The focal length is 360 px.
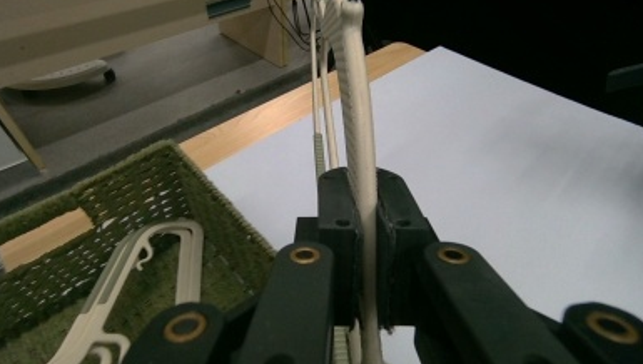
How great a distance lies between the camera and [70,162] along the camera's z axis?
1333 millimetres

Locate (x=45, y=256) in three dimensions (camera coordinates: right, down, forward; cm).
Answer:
(-23.3, 6.3, 30.4)

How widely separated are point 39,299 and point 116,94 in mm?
1587

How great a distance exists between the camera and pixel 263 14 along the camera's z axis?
5.841 feet

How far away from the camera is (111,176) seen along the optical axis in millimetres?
309

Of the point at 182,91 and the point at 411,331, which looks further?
the point at 182,91

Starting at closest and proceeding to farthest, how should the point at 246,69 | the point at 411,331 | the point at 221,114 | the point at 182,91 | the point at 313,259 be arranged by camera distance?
the point at 313,259 → the point at 411,331 → the point at 221,114 → the point at 182,91 → the point at 246,69

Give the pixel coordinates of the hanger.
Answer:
(358, 102)

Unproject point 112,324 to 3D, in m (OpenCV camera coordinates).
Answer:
(-0.190, 0.130, 0.327)

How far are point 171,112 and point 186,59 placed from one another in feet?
1.628

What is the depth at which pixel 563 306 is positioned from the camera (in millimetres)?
361

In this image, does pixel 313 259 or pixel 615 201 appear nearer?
pixel 313 259

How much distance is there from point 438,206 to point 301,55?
168.8 centimetres

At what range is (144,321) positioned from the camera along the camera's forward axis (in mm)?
331

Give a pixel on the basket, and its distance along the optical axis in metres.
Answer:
(134, 199), 0.339 metres

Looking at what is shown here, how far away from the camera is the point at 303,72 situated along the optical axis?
72.79 inches

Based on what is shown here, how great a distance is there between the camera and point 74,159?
1.347 metres

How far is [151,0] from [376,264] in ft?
4.989

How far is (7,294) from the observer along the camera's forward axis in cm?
30.0
